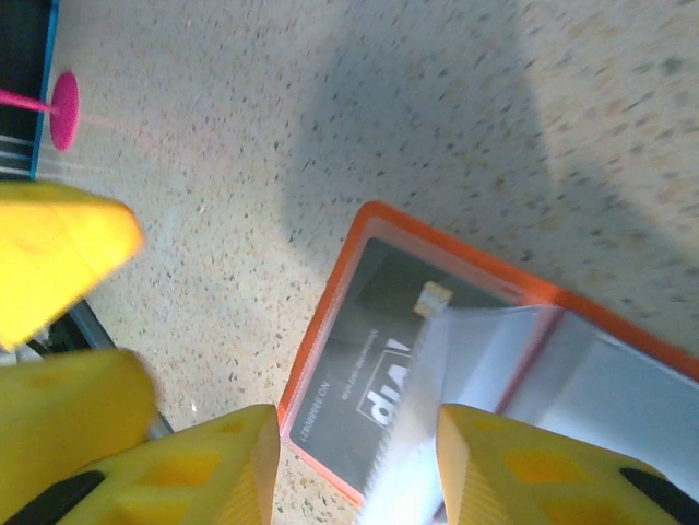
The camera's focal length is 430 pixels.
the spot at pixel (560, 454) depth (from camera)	69 millimetres
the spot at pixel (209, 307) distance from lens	246 millimetres
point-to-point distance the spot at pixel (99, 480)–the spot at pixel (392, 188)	131 millimetres
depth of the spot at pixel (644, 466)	64 millimetres
